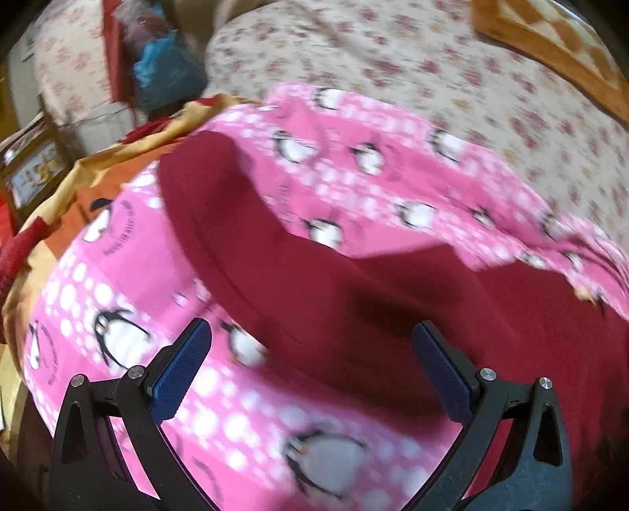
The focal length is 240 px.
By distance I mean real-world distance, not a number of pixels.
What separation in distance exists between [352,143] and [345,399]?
0.31 m

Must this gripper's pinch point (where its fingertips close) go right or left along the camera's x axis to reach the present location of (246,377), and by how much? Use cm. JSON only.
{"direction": "left", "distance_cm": 4.9}

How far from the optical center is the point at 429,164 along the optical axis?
0.28 meters

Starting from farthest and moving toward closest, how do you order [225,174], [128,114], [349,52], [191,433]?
[128,114], [349,52], [225,174], [191,433]

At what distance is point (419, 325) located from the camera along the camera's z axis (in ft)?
0.34

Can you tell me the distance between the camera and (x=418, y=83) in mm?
284

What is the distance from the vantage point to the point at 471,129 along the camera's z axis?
0.866 feet

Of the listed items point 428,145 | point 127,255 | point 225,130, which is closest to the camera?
point 127,255

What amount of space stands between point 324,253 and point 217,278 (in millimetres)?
105

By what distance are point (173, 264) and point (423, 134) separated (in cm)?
33.4

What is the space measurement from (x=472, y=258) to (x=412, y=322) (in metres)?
0.14

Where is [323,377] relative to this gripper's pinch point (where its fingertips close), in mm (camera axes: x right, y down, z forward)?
(9, 49, 24)

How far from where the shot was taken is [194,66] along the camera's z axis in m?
0.50

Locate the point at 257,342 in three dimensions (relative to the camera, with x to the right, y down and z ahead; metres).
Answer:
(-0.043, 0.068, 0.182)

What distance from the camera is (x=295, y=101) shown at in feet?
1.05

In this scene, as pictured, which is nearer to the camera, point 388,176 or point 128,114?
point 388,176

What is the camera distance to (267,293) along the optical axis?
19.7 cm

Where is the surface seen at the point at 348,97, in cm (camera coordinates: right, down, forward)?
(5.5, -23.8, 30.0)

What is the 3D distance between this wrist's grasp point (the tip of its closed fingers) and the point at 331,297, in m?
0.07

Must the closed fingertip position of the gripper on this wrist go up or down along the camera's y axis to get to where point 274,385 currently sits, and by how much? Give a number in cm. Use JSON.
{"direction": "down", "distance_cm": 5.8}

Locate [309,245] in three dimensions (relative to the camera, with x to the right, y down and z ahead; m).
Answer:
(-0.002, -0.012, 0.247)

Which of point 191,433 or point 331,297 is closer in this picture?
point 191,433

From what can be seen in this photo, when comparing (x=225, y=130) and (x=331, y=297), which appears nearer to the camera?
(x=331, y=297)

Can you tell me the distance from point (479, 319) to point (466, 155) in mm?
227

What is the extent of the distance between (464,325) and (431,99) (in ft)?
1.10

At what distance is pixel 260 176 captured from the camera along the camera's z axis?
25.6 cm

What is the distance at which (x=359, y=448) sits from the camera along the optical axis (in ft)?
0.37
